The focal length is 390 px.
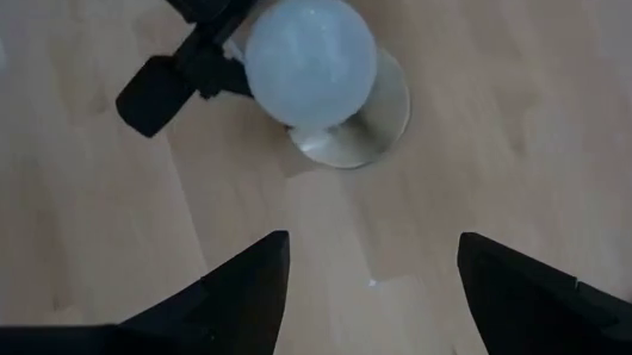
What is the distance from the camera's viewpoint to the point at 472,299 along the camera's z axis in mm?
93

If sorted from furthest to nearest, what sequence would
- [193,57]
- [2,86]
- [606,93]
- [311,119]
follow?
1. [2,86]
2. [606,93]
3. [193,57]
4. [311,119]

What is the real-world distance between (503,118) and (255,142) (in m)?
0.194

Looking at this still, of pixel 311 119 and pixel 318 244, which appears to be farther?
pixel 318 244

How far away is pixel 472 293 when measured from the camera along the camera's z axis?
0.093 m

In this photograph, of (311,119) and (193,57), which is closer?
(311,119)

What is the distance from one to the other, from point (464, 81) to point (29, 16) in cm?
39.3

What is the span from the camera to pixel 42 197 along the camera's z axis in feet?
1.192

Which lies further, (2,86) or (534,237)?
(2,86)

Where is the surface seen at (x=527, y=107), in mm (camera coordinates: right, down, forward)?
(157, -52, 278)

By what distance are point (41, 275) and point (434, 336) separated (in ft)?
1.150

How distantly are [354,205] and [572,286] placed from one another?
9.28 inches

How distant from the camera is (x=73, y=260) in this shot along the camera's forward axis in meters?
0.356

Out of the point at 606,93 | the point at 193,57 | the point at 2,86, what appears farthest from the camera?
the point at 2,86

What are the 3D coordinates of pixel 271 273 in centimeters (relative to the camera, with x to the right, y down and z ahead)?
(-1.0, 2.1, 8.6)

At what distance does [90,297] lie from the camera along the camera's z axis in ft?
1.155

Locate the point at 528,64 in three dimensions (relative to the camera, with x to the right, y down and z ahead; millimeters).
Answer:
(158, -84, 278)

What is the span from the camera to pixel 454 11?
28.9 centimetres

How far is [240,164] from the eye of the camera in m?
0.324

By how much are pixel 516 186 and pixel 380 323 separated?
0.147m

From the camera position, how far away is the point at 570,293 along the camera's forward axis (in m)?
0.066

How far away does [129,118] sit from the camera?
0.216 meters

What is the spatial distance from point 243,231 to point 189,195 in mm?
57
